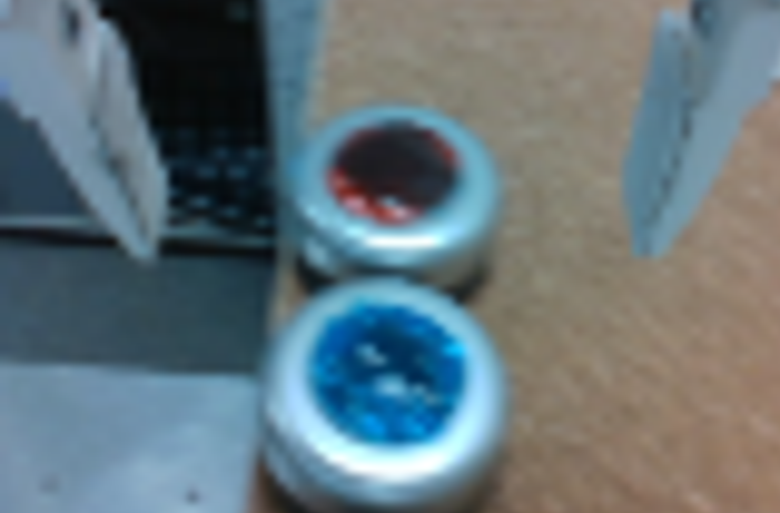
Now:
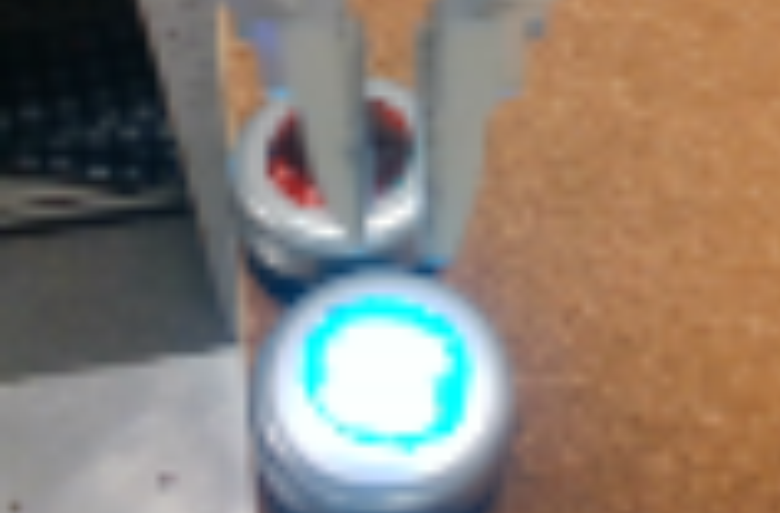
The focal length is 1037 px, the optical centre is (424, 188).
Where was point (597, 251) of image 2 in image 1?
[621, 322]
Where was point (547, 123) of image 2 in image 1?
[602, 197]
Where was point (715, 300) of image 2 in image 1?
[726, 393]
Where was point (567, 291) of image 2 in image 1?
[584, 352]
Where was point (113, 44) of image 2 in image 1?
[239, 87]
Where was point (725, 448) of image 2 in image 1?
out of view
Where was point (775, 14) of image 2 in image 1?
out of view
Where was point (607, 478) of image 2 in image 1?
out of view
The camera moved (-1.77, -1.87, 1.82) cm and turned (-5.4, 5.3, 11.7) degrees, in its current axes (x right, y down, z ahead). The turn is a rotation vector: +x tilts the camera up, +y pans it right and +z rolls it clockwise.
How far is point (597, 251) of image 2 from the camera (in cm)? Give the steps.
In image 1: (621, 322)
Lens distortion: small
Without the rotation = (621, 322) rotated by (5.4, -5.3, -11.7) degrees = (535, 191)
Shift in x = 535 - 597 = -62 px
Pixels from centre = 535 - 424 = 111 px
Depth = (focal length · move right - pixels from centre · move ahead) / shift = (1037 · (-1.77) - 111 · 1.82) / (-62) = (-1835.49 - 202.02) / (-62) = -2037.51 / (-62) = 32.9 cm
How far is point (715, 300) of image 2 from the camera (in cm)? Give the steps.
In image 1: (726, 393)
Lens distortion: small
Without the rotation = (726, 393) rotated by (5.4, -5.3, -11.7) degrees = (646, 237)
Shift in x = 646 - 715 = -69 px
Pixels from centre = 646 - 424 = 222 px
Depth = (focal length · move right - pixels from centre · move ahead) / shift = (1037 · (-1.77) - 222 · 1.82) / (-69) = (-1835.49 - 404.04) / (-69) = -2239.53 / (-69) = 32.5 cm
